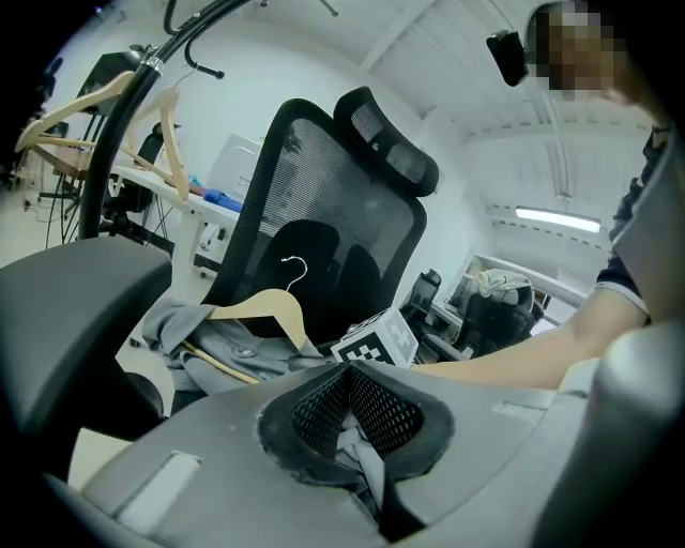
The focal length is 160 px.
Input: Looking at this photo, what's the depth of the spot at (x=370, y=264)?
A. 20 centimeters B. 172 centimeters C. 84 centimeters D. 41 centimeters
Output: D. 41 centimeters
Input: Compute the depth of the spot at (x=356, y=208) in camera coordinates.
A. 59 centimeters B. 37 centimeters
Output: B. 37 centimeters
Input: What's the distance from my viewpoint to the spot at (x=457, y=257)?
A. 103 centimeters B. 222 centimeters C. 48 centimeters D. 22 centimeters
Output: B. 222 centimeters
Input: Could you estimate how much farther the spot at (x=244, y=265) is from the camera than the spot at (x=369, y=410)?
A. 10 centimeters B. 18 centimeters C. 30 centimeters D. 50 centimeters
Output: B. 18 centimeters
